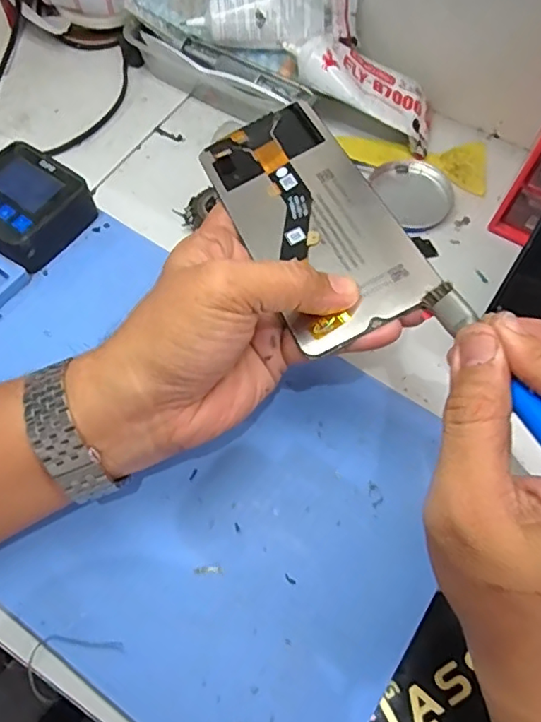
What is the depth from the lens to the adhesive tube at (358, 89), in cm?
42.4
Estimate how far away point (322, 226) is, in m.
0.29
